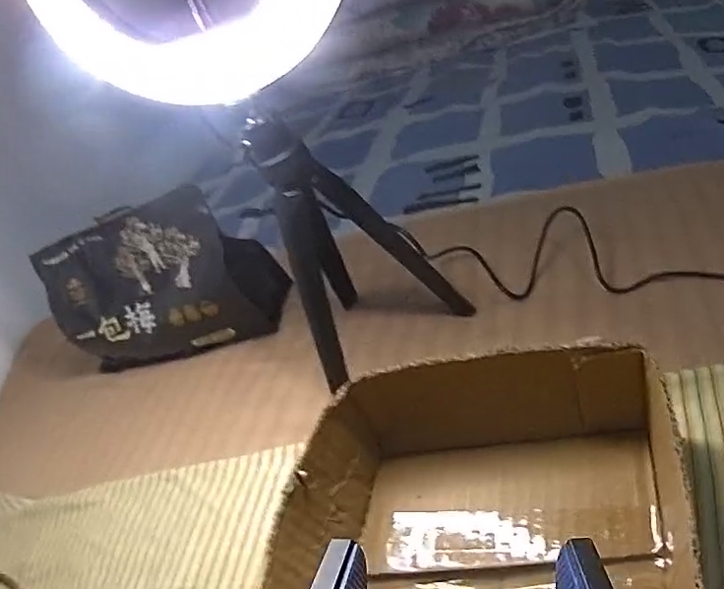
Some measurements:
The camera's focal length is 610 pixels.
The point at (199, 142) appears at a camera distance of 45.7 inches.
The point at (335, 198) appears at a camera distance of 15.1 inches.
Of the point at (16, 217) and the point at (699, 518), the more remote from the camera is the point at (16, 217).
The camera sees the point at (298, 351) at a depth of 19.0 inches.
